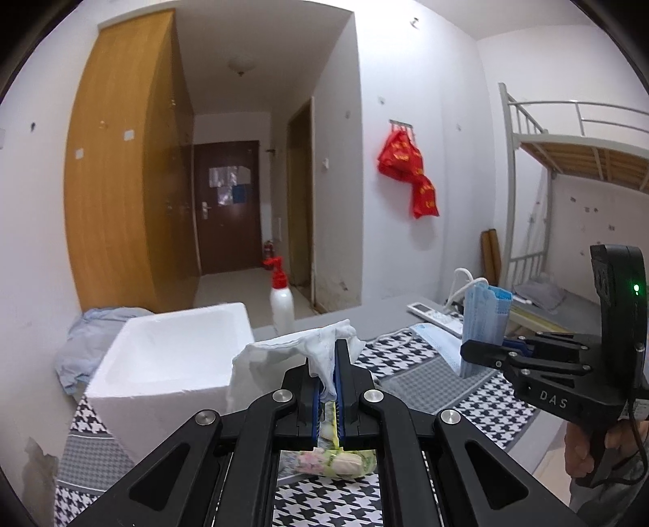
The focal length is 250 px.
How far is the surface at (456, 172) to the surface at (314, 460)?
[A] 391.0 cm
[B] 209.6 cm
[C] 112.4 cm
B
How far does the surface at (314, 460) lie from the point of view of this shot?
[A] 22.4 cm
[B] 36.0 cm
A
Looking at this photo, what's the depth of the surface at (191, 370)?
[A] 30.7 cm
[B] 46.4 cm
A
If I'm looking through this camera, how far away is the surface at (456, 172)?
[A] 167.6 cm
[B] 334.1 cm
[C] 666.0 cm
A
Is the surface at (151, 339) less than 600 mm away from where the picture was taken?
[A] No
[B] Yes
B
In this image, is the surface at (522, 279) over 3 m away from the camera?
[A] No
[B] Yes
A
